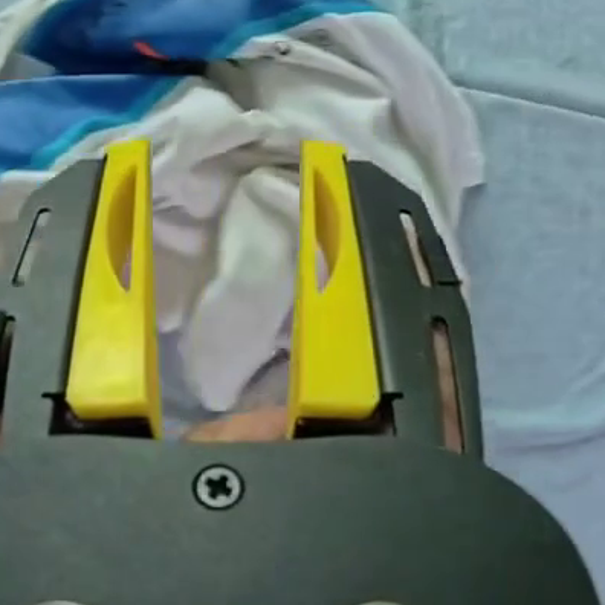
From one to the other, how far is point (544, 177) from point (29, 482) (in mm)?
425

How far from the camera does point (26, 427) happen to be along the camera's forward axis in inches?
2.31

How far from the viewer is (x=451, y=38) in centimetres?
34.3

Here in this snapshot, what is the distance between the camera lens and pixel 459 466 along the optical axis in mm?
59

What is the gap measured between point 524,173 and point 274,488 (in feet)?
1.275

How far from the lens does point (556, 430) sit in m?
0.375

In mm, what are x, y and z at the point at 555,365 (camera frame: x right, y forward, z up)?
(231, 371, -71)

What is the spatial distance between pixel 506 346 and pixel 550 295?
0.061 metres

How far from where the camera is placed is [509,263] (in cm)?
36.1

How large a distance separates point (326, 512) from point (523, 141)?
1.306ft

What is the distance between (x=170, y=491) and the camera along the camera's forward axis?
0.052 m

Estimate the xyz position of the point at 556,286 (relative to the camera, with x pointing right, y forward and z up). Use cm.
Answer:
(23.2, 36.6, 0.0)

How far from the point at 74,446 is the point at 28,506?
10mm

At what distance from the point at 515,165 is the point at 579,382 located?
21.2cm

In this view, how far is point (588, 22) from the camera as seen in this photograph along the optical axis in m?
0.361

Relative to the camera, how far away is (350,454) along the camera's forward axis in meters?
0.058

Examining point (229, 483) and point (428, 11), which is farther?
point (428, 11)

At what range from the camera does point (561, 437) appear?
1.236 feet

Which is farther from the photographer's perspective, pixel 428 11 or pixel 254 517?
pixel 428 11

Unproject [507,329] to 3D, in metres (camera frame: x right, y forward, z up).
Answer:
(0.179, 0.365, -0.032)
